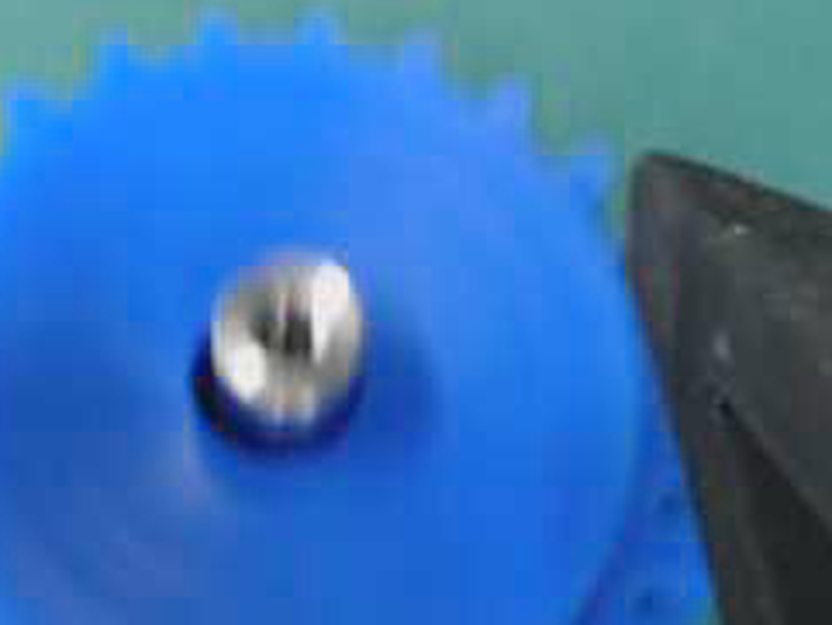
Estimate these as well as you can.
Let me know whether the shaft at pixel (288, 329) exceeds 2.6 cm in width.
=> No.
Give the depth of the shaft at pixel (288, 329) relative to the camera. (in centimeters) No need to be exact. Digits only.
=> 17
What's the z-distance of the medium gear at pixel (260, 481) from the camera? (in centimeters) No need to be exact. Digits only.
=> 17
